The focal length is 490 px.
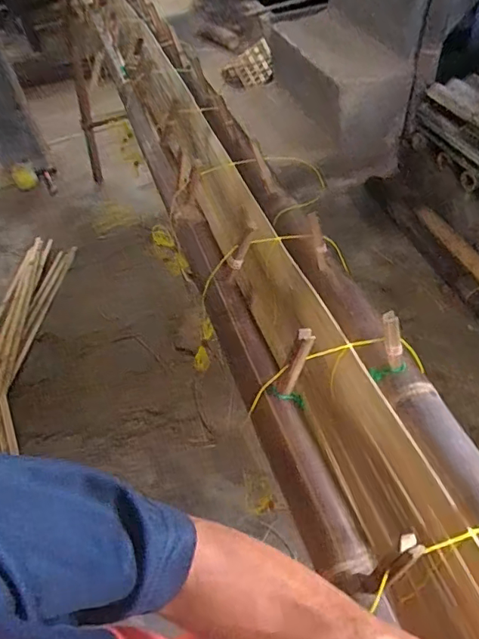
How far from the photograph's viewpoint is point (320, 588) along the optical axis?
0.969ft

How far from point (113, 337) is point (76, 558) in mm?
1499

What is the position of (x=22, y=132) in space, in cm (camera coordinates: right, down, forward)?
(-97.8, -84.2, 221.1)

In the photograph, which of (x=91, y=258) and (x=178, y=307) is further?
(x=91, y=258)

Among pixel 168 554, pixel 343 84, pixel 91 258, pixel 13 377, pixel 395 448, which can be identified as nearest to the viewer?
pixel 168 554

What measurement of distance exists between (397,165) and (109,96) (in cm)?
119.9

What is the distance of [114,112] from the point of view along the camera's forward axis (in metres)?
1.913

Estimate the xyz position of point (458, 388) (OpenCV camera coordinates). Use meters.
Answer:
(0.673, 0.213, 1.512)

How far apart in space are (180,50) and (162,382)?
0.955m

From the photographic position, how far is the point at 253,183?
2.437 feet

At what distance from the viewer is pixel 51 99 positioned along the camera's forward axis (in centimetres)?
214.3

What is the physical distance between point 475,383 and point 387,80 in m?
1.359

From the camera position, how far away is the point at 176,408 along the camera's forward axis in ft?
5.013

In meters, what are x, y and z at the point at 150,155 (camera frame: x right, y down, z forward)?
(-0.155, -0.286, 0.860)

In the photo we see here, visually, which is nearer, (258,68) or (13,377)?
(13,377)

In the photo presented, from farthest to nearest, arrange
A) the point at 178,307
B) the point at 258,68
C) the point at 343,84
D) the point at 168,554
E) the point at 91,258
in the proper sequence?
the point at 258,68 > the point at 343,84 > the point at 91,258 > the point at 178,307 > the point at 168,554

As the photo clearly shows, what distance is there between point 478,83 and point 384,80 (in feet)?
1.692

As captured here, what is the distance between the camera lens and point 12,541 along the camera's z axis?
235 mm

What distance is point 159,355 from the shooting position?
1.657 m

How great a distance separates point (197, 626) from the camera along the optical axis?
30.9cm

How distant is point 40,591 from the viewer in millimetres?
237

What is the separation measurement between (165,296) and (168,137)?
91.9 cm
